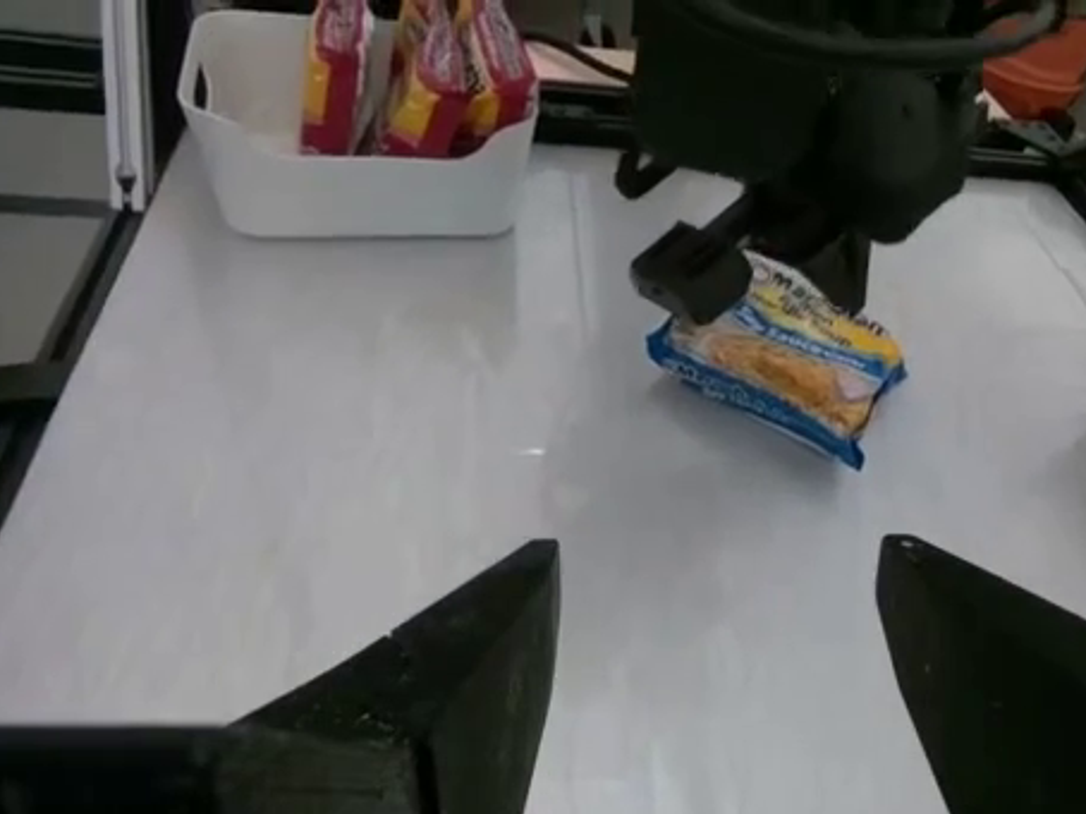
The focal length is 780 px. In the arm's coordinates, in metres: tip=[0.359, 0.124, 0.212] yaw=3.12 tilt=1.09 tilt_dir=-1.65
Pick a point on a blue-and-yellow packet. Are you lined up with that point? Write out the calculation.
Blue-and-yellow packet: pixel (778, 355)
Spot straight below the gripper: below the image
Error right in the image ≈ 0.079 m
Error up in the image ≈ 0.245 m
Image right, in the arm's axes = (cos(yaw), sin(yaw)) = (cos(3.12), sin(3.12)) = (-1.000, 0.022)
Image up, in the arm's axes = (-sin(yaw), cos(yaw)) = (-0.022, -1.000)
Move = error right × image right + error up × image up = 0.079 × (-1.000, 0.022) + 0.245 × (-0.022, -1.000) = (-0.084, -0.243) m
Target = tip + move = (0.359, 0.124) + (-0.084, -0.243) = (0.275, -0.119) m
Length of the move = √((-0.084)² + (-0.243)²) = 0.257 m
Lined up (within 0.02 m)? 0.257 ≥ 0.02, so no
